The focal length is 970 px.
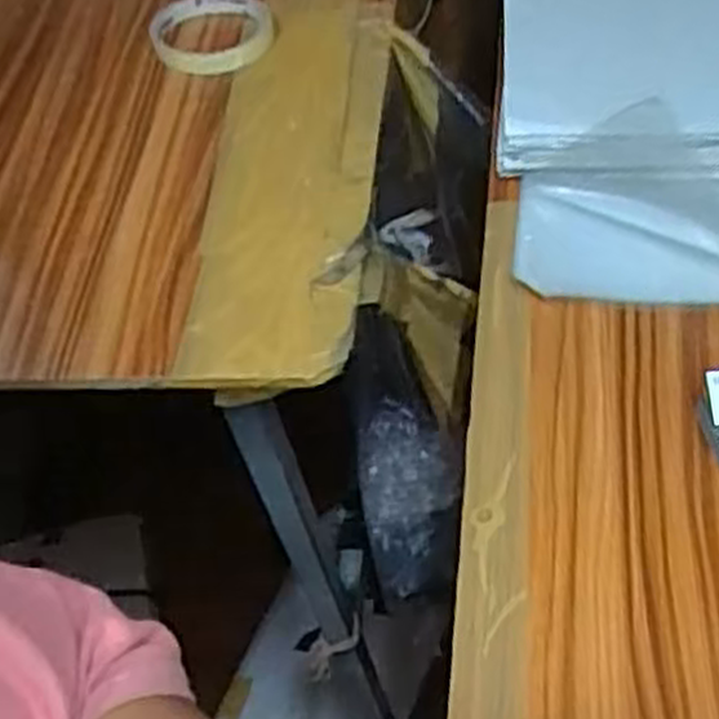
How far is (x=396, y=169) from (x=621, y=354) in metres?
0.373

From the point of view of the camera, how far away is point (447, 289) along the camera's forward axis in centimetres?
62.3

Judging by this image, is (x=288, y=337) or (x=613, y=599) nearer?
(x=613, y=599)

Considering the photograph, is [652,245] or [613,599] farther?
[652,245]

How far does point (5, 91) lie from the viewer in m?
0.758

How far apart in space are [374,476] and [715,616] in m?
0.340

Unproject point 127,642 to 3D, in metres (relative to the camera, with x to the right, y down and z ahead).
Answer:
(-0.077, 0.096, 0.328)

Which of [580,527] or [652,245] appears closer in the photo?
[580,527]

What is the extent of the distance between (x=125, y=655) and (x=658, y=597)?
0.221 m

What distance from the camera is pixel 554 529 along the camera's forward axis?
43.2cm

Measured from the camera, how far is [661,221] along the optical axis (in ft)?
1.832

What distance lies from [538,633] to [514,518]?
0.063m

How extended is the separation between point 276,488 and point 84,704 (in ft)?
1.284

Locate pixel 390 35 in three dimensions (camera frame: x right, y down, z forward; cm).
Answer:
(2.7, -22.5, 73.9)

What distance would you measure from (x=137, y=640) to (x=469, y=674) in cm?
13.6

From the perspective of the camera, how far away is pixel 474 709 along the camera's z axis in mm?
376

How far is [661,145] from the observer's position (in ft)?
1.889

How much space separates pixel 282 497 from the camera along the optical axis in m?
0.700

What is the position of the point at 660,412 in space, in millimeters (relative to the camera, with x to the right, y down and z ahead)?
(151, 26, 472)

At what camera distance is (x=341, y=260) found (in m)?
0.575

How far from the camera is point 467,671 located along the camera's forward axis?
388 millimetres
